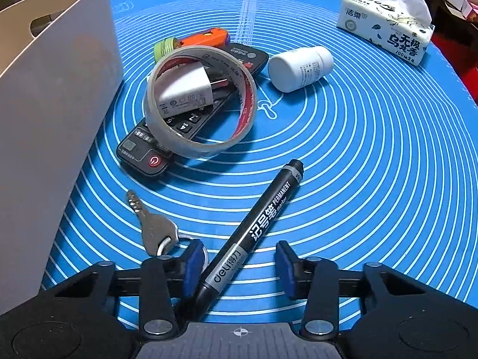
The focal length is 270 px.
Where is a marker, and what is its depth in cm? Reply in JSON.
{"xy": [216, 277], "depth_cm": 14.5}
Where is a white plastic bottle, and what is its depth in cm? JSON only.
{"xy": [297, 68], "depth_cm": 21.9}
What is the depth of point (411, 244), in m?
0.169
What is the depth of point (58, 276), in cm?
15.2
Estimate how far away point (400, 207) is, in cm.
18.5
